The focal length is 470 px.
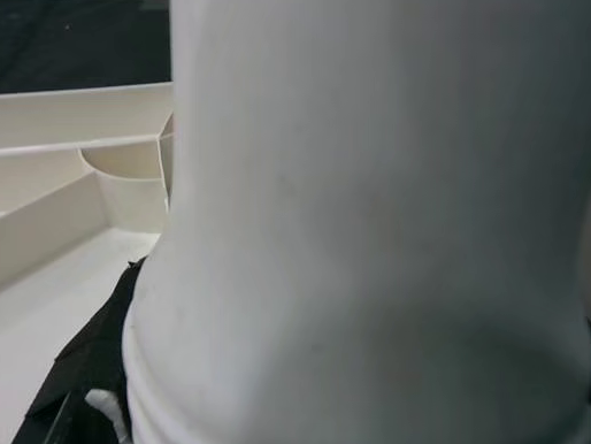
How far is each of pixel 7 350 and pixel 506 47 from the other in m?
0.238

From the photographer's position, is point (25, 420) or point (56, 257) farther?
point (56, 257)

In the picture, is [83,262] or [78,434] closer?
[78,434]

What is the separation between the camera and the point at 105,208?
0.871 ft

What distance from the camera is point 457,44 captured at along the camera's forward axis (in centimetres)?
8.6

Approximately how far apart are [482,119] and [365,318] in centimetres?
5.0

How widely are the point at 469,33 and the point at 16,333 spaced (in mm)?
235

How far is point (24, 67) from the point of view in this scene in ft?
1.401

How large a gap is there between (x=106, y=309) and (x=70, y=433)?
1.9cm

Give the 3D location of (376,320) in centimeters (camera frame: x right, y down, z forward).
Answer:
(1.2, 1.4, 6.9)

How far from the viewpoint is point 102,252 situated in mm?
262

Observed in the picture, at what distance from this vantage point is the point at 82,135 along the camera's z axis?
271 mm

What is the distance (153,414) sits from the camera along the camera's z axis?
0.206ft

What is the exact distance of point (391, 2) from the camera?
0.275ft

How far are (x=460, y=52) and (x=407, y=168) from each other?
23 millimetres

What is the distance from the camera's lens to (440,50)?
3.38 inches

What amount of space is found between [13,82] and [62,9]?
0.146 m

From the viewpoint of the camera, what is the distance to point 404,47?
3.38 inches

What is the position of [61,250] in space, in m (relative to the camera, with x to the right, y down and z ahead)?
(-0.129, 0.015, 0.257)

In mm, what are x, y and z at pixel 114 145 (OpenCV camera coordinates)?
(-105, -45, 270)
